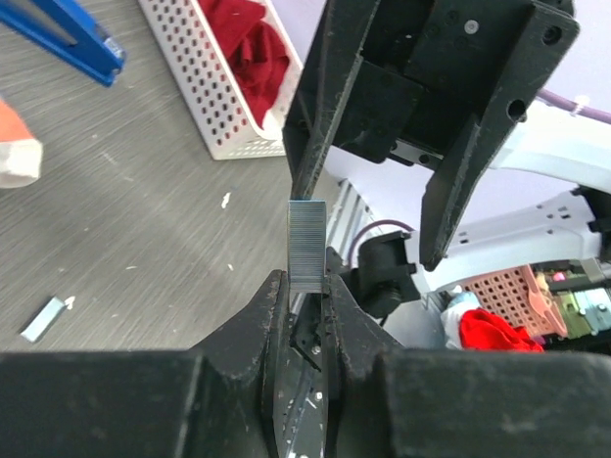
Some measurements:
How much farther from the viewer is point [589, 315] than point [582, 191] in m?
3.901 m.
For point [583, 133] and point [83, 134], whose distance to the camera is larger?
Point [83, 134].
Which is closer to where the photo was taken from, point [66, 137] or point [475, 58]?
Point [475, 58].
